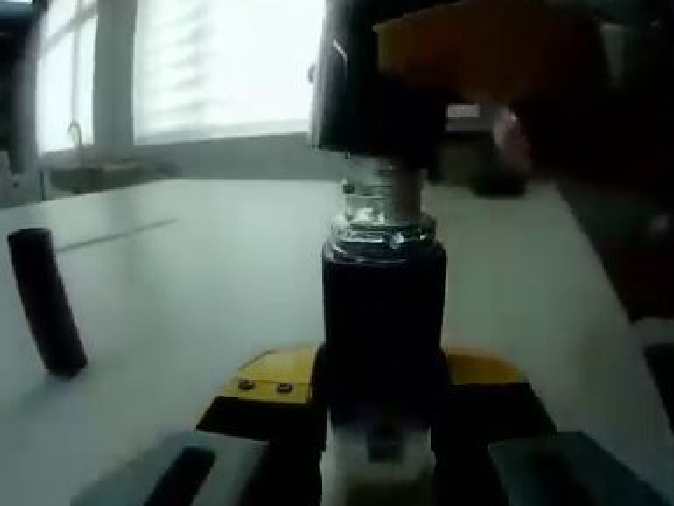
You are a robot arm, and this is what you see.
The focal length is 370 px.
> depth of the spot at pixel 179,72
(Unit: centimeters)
166.1 centimeters
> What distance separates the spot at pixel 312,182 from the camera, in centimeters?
92.2 centimeters
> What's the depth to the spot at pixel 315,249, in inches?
15.6 inches
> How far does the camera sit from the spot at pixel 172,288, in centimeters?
29.6 centimeters
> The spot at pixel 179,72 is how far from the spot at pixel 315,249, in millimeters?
1767 millimeters
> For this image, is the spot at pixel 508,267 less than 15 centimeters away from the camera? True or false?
False
